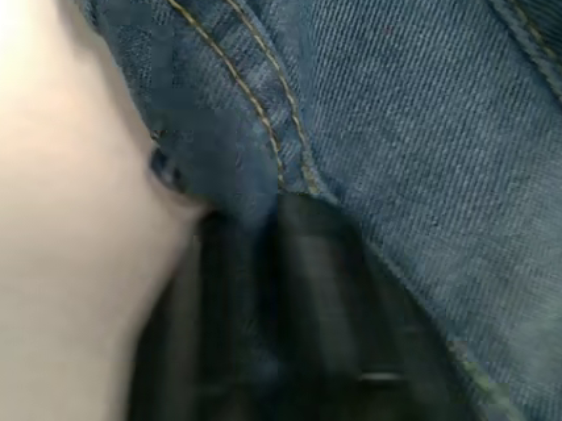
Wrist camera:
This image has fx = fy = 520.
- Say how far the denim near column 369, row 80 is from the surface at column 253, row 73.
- approx. 0.021 m
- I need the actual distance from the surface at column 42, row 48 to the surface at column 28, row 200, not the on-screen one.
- approx. 0.030 m
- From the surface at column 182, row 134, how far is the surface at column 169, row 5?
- approx. 0.022 m
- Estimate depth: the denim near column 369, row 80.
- approx. 0.092 m
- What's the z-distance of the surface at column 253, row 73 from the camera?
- approx. 0.085 m
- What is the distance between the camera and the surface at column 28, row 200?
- approx. 0.094 m
